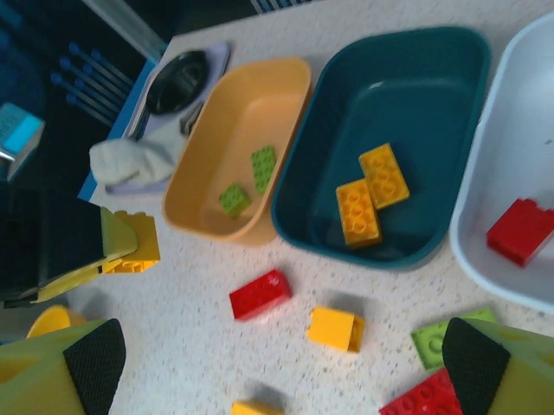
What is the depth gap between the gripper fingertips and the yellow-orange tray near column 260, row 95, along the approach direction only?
Approximately 44.4 centimetres.
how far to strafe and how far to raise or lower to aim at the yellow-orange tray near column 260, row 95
2.9 centimetres to the left and 0.6 centimetres up, then it's aligned.
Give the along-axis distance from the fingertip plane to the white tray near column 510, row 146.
Around 23.3 centimetres to go.
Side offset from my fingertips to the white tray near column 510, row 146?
20.9 centimetres to the right or so.
